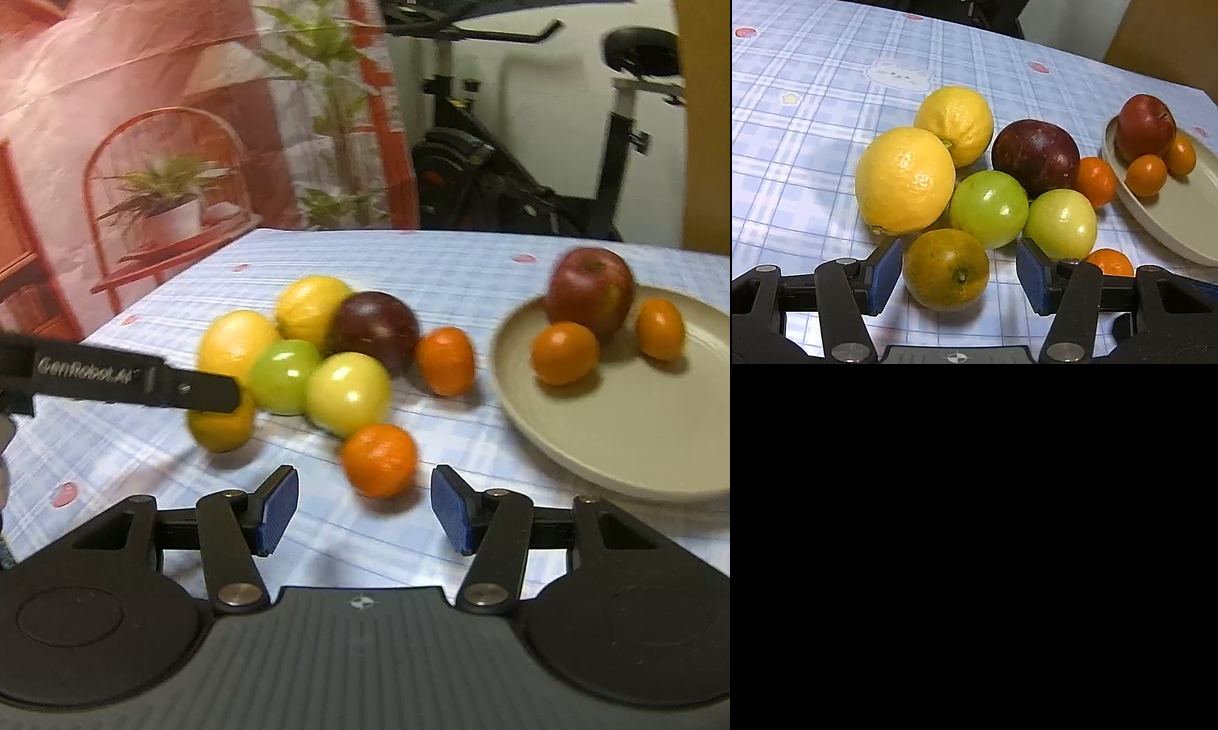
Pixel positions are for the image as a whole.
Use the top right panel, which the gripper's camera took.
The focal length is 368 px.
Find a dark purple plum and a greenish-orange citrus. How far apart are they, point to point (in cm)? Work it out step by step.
Dark purple plum: pixel (1036, 157), depth ≈ 22.7 cm
Greenish-orange citrus: pixel (946, 269), depth ≈ 16.3 cm
Gap across the image ≈ 7.5 cm
Depth gap = 22.7 - 16.3 = 6.4 cm
Distance = √(gap across the image² + depth gap²) = √(7.5² + 6.4²) = 9.9 cm
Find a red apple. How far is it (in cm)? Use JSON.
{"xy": [1145, 132], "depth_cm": 29.8}
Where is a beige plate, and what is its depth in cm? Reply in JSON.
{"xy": [1208, 218], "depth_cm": 29.7}
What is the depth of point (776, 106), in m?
0.270
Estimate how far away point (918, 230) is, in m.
0.195
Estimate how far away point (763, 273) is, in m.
0.089
